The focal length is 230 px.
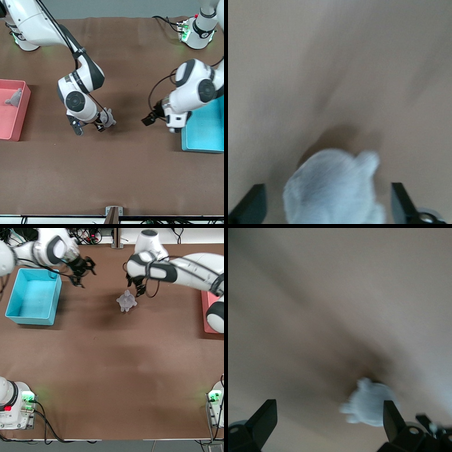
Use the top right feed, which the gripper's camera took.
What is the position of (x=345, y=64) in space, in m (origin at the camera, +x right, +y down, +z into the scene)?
(0.005, -0.047, 0.218)

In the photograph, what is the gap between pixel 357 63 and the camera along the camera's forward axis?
8.59 inches

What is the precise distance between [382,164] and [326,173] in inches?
3.69

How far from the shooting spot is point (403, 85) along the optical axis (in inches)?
8.93

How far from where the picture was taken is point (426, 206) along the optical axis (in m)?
0.272

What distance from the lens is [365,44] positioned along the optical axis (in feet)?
0.698

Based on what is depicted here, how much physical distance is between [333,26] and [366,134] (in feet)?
0.378

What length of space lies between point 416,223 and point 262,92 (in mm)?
180

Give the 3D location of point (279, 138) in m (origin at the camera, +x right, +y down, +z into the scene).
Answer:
(-0.064, 0.029, 0.241)

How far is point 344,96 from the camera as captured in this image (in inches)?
8.99

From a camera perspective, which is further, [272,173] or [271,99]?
[272,173]

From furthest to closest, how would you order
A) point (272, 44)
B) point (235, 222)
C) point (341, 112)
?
1. point (341, 112)
2. point (272, 44)
3. point (235, 222)

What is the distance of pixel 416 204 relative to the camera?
0.270 m

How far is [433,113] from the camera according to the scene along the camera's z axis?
0.238m

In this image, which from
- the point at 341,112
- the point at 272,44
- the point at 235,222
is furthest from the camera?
the point at 341,112

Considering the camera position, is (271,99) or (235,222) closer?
(235,222)

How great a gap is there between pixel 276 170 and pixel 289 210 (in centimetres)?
7.7

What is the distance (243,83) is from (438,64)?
0.195 m

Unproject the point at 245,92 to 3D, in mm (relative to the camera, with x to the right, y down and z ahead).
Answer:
(-94, -20, 223)

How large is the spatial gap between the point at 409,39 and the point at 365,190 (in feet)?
0.473

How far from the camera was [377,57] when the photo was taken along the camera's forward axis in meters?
0.217

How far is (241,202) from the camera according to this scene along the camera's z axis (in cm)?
12.6

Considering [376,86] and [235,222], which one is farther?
[376,86]
